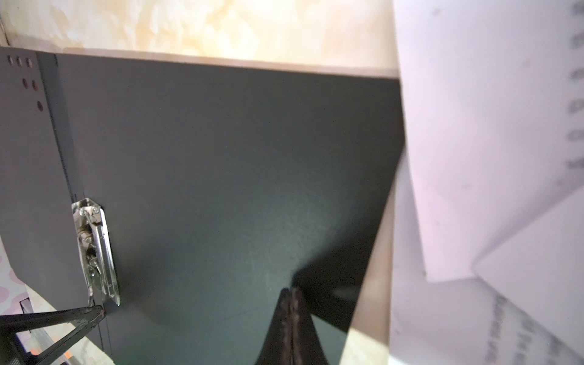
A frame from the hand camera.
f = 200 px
- What's the z-distance of the spot at pixel (x=349, y=204) from the camera?
A: 8 cm B: 15 cm
- A: 8 cm
- What's the z-distance of the spot at pixel (x=332, y=233) from the camera?
A: 24 cm B: 8 cm C: 14 cm D: 42 cm
- B: 8 cm
- What's the z-distance of the spot at pixel (x=155, y=253) from the camera?
A: 15 cm B: 7 cm
- A: 15 cm
